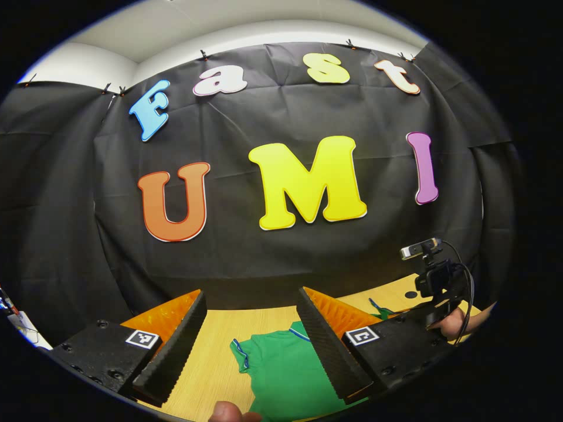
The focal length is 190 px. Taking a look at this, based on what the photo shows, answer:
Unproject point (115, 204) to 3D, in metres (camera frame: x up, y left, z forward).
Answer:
(0.040, 0.720, 0.586)

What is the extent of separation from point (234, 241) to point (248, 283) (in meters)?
0.178

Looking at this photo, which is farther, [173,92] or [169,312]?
[173,92]

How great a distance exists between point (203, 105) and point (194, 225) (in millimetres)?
614

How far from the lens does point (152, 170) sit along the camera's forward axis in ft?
2.132

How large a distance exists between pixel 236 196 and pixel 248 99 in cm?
49.4

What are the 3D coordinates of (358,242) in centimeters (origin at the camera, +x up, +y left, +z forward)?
(-11.9, -26.7, 59.8)

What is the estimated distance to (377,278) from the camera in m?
0.638

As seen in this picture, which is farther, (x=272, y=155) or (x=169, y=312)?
(x=272, y=155)

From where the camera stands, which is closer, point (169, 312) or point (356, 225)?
point (169, 312)

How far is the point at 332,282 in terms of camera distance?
2.048 ft

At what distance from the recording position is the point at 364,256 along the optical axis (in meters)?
0.611

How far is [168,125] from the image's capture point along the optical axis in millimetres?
674

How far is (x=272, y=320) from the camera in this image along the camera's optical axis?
1.790 ft

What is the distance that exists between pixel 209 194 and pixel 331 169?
43.2 centimetres

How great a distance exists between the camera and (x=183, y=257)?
1.963 ft

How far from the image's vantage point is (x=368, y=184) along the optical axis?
2.003ft

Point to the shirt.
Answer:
[285,375]
